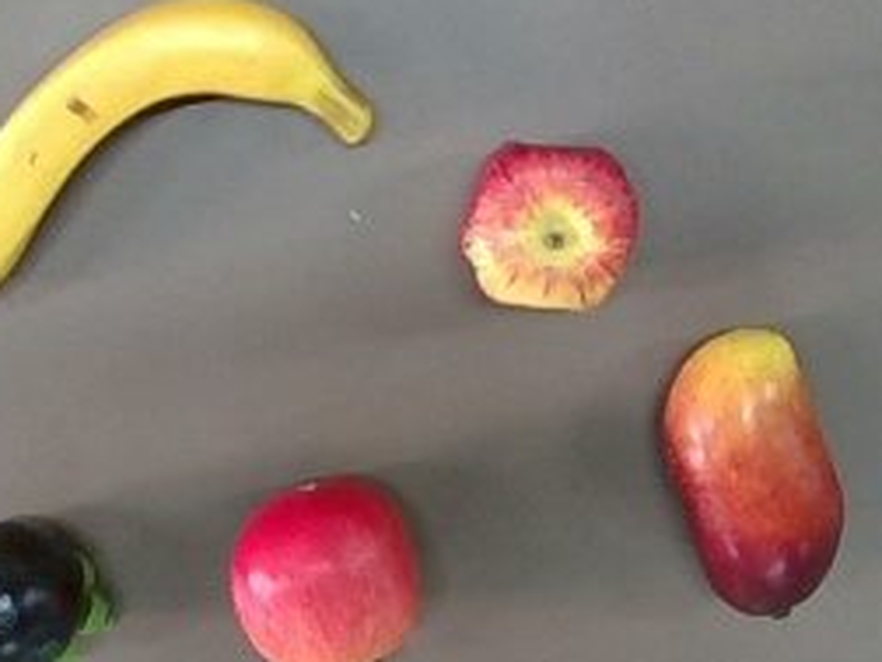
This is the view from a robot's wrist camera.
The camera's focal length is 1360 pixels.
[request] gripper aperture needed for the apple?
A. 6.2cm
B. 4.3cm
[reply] A. 6.2cm
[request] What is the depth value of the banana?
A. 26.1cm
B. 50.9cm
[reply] B. 50.9cm
